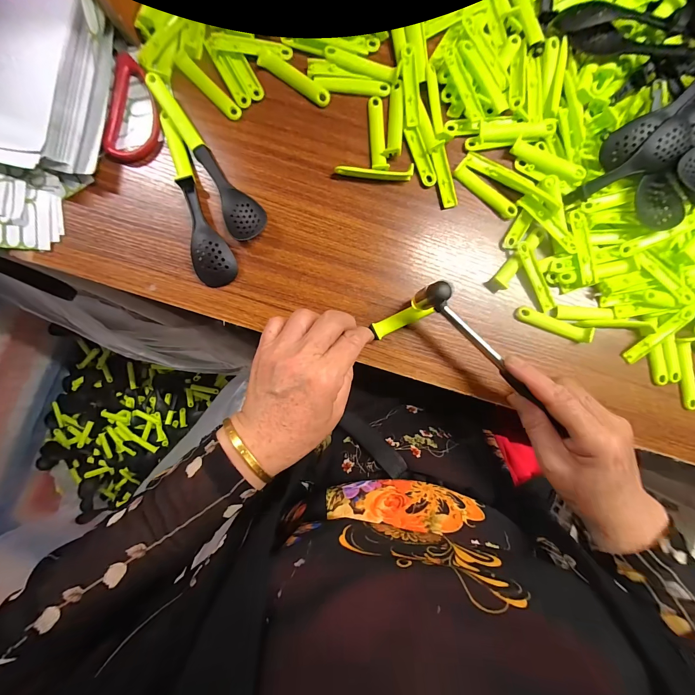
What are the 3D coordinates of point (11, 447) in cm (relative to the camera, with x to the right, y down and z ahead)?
(-89.1, 26.4, 82.9)

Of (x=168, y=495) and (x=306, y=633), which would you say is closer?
(x=306, y=633)

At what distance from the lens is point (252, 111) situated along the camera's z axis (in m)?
0.315

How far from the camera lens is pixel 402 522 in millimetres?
260

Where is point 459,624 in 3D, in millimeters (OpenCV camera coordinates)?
(60, 149, 168)

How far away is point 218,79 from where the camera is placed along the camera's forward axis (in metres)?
0.311

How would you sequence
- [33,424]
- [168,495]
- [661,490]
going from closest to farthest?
1. [168,495]
2. [661,490]
3. [33,424]

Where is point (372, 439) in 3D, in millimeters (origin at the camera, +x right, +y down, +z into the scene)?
(28, 102, 347)

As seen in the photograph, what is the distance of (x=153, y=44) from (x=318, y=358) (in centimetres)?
35.0

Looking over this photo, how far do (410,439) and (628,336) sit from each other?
255 mm

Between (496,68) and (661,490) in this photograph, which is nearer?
(496,68)

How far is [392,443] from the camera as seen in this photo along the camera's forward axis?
1.131 ft

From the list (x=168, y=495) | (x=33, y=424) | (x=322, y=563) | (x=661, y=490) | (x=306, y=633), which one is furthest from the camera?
(x=33, y=424)

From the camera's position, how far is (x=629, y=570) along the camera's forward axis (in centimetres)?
25.3

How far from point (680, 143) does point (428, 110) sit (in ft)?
0.755

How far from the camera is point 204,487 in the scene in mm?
239

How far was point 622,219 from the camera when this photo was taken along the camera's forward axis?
1.028 feet

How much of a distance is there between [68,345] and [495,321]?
1107 millimetres

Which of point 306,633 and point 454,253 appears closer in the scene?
point 306,633

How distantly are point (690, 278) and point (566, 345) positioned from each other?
0.453 ft

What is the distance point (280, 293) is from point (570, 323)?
0.298m

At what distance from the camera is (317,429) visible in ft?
0.831

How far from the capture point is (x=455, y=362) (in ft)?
1.060
